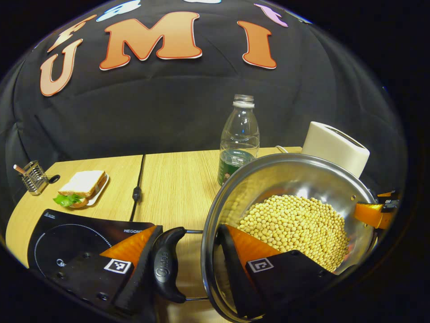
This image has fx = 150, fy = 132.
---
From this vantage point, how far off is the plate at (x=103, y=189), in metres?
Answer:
0.275 meters
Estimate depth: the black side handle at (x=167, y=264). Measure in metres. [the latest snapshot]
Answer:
0.067 meters
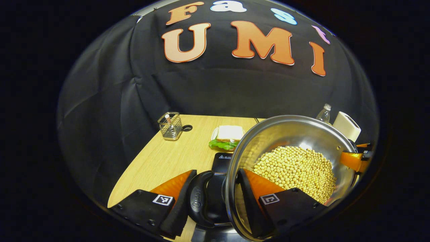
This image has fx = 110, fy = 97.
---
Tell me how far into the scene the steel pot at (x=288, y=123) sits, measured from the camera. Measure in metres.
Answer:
0.165 meters
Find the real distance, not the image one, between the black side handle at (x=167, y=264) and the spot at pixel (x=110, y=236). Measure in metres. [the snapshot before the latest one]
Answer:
0.132 meters
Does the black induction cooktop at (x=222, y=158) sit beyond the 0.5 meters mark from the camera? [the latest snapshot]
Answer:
No
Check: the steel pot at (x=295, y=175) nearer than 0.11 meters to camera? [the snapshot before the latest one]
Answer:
No
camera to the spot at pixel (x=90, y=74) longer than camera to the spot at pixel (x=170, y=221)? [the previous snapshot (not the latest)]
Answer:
Yes
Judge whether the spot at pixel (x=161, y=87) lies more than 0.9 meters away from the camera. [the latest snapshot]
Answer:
No
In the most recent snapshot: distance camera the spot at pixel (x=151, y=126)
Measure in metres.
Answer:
0.663 meters
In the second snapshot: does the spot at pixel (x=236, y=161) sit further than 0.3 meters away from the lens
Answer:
No
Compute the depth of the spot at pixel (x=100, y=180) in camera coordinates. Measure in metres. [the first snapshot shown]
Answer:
0.272 meters
